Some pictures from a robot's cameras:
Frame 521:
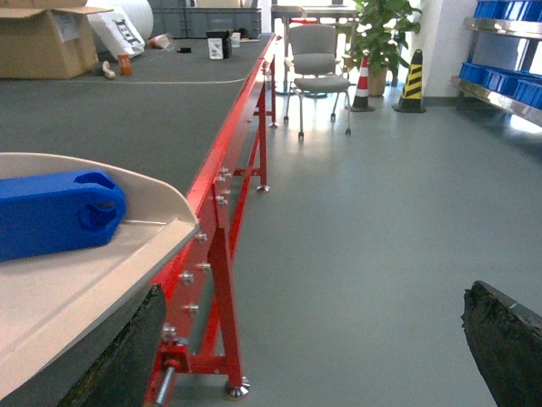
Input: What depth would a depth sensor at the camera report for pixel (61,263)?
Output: 10.1 in.
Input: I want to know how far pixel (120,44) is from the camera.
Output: 75.0 in.
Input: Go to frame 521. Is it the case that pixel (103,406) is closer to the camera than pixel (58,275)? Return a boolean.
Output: True
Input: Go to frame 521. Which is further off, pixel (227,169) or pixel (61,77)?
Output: Pixel (61,77).
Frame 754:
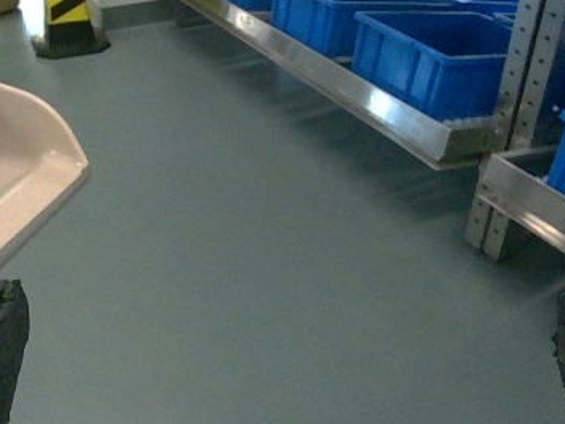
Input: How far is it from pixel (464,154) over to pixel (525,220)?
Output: 9.3 in.
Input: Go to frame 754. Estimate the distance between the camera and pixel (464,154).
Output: 62.2 in.
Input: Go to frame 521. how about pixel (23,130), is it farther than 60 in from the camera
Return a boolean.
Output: False
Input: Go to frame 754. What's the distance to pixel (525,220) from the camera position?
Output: 56.0 in.
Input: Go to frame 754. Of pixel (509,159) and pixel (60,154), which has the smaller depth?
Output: Pixel (60,154).
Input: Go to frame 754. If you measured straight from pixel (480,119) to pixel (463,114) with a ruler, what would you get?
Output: 1.7 in.
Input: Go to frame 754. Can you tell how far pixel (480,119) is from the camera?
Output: 62.3 in.
